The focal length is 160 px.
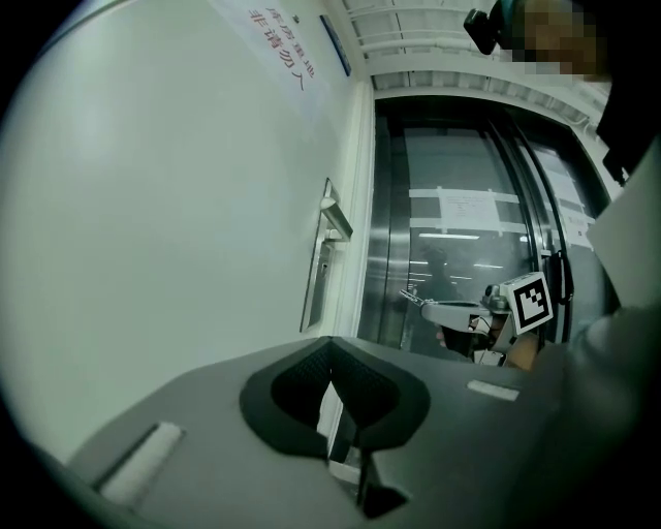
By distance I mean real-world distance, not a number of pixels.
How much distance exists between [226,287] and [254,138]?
177 millimetres

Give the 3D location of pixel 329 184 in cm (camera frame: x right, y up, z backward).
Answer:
(0.1, 17.9, -33.3)

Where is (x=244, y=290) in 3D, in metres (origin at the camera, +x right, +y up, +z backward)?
(-0.098, -0.032, -0.166)

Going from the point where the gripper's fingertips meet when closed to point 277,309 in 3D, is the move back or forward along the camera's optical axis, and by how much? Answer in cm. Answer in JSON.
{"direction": "forward", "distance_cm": 11.0}

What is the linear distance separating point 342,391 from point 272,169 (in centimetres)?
24.7

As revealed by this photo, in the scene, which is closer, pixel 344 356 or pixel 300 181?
pixel 344 356

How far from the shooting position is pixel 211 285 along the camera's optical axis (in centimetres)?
12.9

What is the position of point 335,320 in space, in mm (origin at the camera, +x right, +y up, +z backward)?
(14, -135, -351)

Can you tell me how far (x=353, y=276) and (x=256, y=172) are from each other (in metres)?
0.323

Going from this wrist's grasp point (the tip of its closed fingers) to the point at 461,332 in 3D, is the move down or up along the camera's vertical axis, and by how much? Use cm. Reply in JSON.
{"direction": "down", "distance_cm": 4.8}

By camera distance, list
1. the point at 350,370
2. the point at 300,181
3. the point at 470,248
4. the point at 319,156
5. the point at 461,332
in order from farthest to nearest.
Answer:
the point at 470,248 → the point at 319,156 → the point at 300,181 → the point at 461,332 → the point at 350,370

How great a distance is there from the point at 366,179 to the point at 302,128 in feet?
0.965

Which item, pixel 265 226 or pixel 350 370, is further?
pixel 265 226

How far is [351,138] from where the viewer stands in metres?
0.436

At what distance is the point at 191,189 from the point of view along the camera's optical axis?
0.333 ft

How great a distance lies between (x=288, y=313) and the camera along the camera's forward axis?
0.244 meters

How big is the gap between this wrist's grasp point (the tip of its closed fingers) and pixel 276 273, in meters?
0.139

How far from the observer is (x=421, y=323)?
61.9 cm

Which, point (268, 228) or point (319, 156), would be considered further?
point (319, 156)

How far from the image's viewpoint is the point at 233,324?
0.153m

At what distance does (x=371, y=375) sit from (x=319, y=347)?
0.036 meters

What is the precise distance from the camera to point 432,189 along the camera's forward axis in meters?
0.699

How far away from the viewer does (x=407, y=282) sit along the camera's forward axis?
673 mm

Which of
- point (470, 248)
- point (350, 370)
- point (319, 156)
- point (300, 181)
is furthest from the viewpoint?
point (470, 248)

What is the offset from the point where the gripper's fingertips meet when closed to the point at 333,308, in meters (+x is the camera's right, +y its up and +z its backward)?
(0.001, -0.052, -0.242)

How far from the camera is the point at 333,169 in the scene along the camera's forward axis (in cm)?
34.8

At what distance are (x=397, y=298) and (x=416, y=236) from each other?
31.5cm
